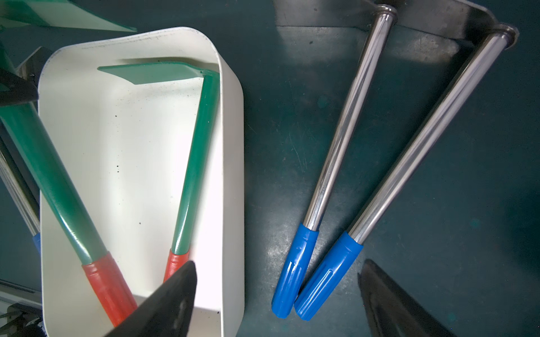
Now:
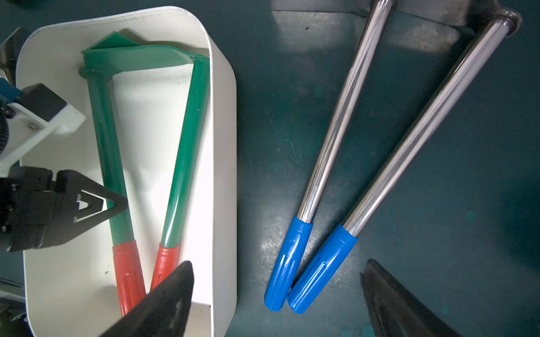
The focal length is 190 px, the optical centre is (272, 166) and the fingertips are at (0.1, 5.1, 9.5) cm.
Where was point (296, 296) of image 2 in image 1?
[302, 303]
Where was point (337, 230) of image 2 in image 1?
[342, 237]
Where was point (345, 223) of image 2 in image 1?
[351, 230]
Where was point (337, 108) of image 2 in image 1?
[341, 119]
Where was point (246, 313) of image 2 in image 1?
[254, 320]
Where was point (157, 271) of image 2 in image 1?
[167, 277]
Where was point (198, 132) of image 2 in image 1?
[207, 143]
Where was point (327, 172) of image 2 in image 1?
[332, 180]
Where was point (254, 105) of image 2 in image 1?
[261, 116]
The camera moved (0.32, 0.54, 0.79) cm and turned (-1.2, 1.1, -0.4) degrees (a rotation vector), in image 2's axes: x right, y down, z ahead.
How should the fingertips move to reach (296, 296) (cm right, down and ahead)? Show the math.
In image 1: (302, 303)
Lens distortion: small
Without the rotation = (302, 303) rotated by (1.2, -1.1, 0.4) degrees = (297, 297)
Disparity in x = 297 − 296 = 1 px, too small to triangulate
Depth ≈ 23.0 cm
Right of the camera ≈ 2.8 cm
Down from the camera ≈ 14.8 cm
From the fingertips = (right, down, depth) − fingertips = (2.8, 14.8, 23.0) − (0.1, 5.1, 9.5) = (2.7, 9.7, 13.5) cm
Would closing now pinch that exact spot? no
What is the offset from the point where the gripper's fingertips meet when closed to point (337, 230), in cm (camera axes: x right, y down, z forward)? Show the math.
In image 1: (342, 237)
Lens distortion: small
Without the rotation = (342, 237) rotated by (1.2, -1.1, 0.4) degrees = (337, 233)
Disparity in y = 233 − 230 = 3 px, too small to triangulate
Depth ≈ 22.1 cm
Right of the camera ≈ 7.5 cm
Down from the camera ≈ 7.0 cm
From the fingertips = (right, down, depth) − fingertips = (7.5, 7.0, 22.1) − (0.1, 5.1, 9.5) = (7.4, 1.9, 12.6) cm
Would closing now pinch that exact spot? no
